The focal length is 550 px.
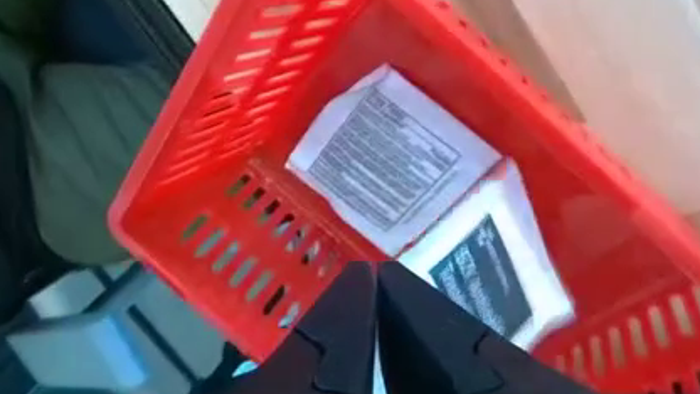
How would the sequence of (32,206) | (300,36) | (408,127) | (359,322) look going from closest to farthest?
(359,322)
(300,36)
(408,127)
(32,206)

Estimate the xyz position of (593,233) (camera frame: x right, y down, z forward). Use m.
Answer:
(0.073, 0.011, 0.166)

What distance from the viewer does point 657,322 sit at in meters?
0.164

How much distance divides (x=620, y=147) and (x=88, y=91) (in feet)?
1.373

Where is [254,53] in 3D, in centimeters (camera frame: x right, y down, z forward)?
(-2.3, -3.5, 13.0)

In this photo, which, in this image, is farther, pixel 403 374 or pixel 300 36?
pixel 300 36

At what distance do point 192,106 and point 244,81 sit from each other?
16 millimetres

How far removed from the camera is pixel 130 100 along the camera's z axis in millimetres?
433

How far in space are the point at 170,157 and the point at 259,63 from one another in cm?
3.5

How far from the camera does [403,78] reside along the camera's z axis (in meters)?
0.157

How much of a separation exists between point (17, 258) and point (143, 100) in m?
0.189

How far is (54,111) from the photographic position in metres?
0.451

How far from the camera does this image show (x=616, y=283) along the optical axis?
0.562ft

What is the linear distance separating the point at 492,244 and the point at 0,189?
446 millimetres

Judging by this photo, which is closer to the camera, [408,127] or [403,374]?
[403,374]

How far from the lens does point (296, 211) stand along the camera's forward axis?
0.189 metres

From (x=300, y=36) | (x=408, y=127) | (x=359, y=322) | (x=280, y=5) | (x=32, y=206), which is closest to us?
(x=359, y=322)

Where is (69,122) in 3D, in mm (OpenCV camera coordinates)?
(-237, -63, 451)

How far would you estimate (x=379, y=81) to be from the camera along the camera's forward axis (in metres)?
0.158

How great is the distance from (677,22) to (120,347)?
1.858ft

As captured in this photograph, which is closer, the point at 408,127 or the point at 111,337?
the point at 408,127

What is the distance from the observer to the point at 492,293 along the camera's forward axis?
0.159 m

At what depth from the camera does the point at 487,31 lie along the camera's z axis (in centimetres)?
14.4
